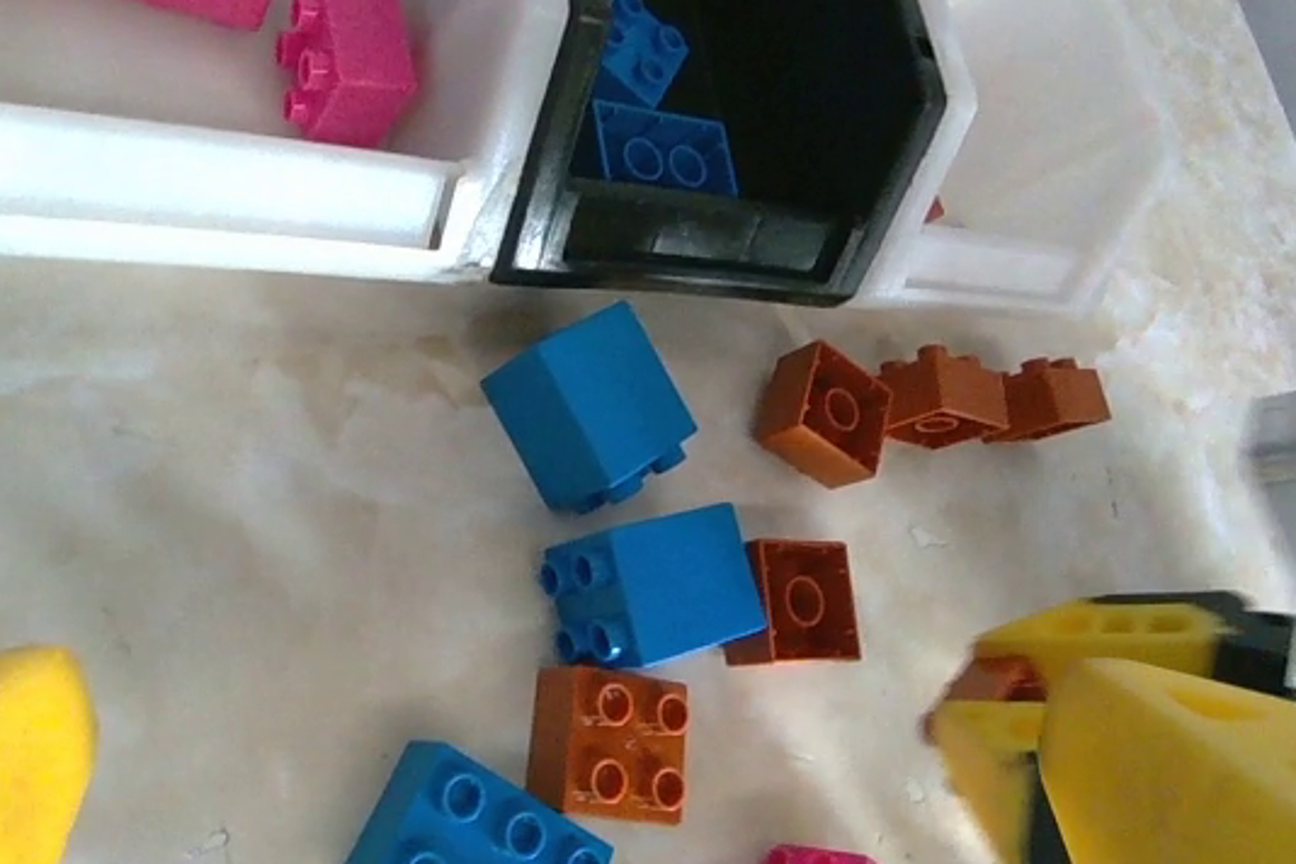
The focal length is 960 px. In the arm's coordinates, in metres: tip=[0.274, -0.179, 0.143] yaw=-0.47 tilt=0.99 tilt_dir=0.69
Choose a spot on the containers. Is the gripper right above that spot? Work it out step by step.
Containers: pixel (212, 205)
Going straight down, the gripper lands at: (238, 736)
Error right in the image ≈ -0.029 m
Error up in the image ≈ 0.099 m
Image right, in the arm's axes = (cos(yaw), sin(yaw)) = (cos(-0.47), sin(-0.47)) = (0.892, -0.453)
Image up, in the arm's axes = (-sin(yaw), cos(yaw)) = (0.453, 0.892)
Move = error right * image right + error up * image up = -0.029 * (0.892, -0.453) + 0.099 * (0.453, 0.892) = (0.019, 0.101) m
New position = tip + move = (0.274, -0.179) + (0.019, 0.101) = (0.293, -0.078) m
Length of the move = sqrt(0.019^2 + 0.101^2) = 0.103 m
Lined up (within 0.02 m)? 0.103 >= 0.02, so no
